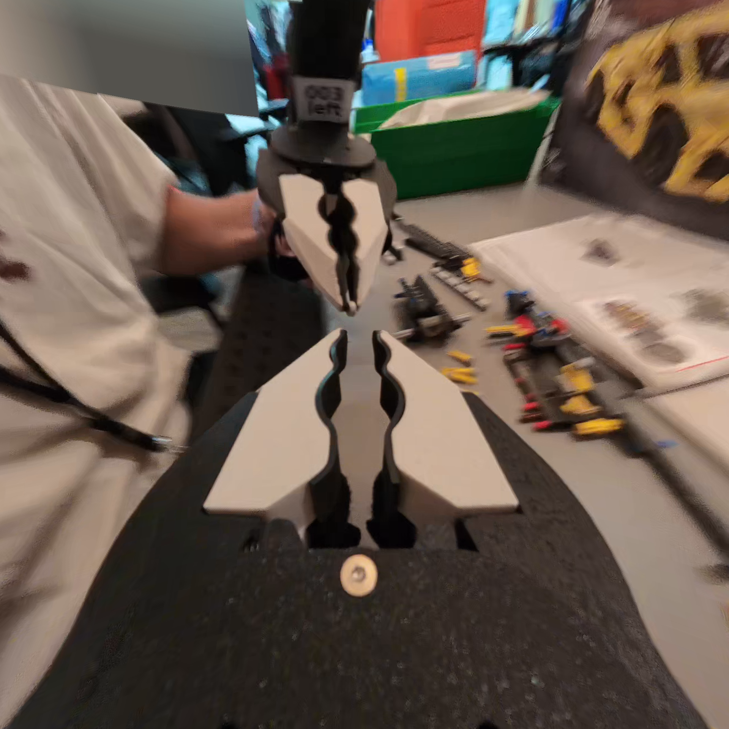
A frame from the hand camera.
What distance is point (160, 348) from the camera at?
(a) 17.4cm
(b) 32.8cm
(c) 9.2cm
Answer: (b) 32.8cm
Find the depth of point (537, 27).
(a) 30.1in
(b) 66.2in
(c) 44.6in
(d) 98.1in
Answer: (d) 98.1in
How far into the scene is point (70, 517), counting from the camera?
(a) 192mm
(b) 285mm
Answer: (a) 192mm
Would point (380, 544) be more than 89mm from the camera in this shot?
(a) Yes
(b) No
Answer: (a) Yes
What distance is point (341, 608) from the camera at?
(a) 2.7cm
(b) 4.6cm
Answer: (b) 4.6cm
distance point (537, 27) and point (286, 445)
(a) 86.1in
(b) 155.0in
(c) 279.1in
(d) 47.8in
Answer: (b) 155.0in
